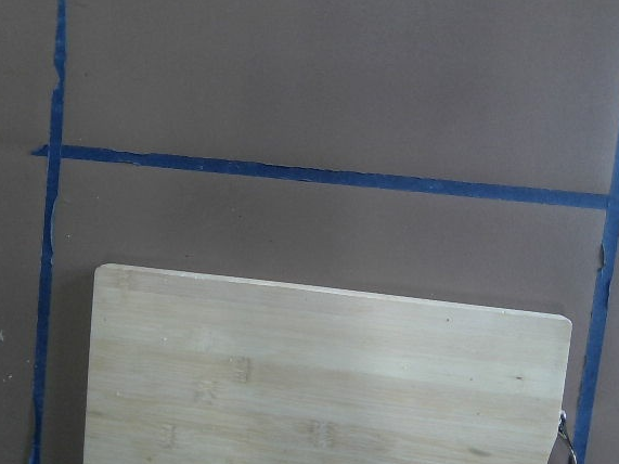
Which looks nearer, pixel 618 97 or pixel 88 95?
pixel 618 97

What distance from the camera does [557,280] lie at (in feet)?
1.123

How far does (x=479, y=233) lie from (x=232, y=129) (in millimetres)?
190

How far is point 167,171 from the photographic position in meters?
0.371

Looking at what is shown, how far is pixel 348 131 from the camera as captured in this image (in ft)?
1.163

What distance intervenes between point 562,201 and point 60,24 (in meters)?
0.382

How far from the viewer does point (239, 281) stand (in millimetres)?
355

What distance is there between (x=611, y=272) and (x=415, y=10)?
0.224 m

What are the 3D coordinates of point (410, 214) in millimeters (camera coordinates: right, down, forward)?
(71, -13, 352)

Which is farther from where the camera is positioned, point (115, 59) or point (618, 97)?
point (115, 59)

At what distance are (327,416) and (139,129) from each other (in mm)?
248

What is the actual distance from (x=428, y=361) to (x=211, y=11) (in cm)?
29.0

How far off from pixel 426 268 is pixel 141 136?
228 millimetres

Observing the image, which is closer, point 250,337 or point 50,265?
point 250,337

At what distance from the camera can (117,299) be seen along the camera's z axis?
364 mm

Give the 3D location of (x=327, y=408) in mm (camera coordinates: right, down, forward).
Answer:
(13, 124, 350)

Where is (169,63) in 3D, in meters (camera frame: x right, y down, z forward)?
(-0.101, -0.122, 0.367)

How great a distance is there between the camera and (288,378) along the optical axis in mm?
352

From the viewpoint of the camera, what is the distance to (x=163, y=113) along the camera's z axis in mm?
369

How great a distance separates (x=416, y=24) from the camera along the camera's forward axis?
346 millimetres

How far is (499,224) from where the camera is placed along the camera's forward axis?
0.345 metres
